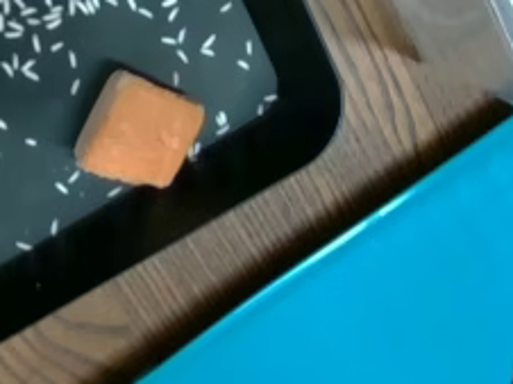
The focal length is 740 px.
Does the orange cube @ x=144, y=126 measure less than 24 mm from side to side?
no
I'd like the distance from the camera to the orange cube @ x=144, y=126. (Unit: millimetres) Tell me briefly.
About 273 mm from the camera.
